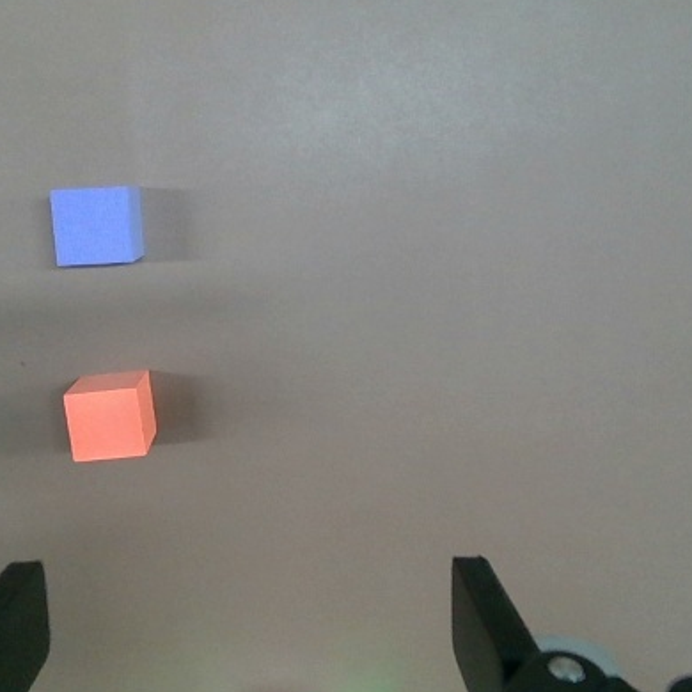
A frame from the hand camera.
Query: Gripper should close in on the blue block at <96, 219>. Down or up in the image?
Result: up
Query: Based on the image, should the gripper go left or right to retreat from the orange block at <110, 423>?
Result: right
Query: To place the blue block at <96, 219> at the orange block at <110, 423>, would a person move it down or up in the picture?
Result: down
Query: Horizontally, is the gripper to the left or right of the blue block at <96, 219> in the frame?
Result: right
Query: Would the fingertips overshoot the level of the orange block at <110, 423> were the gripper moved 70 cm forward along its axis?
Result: Yes.
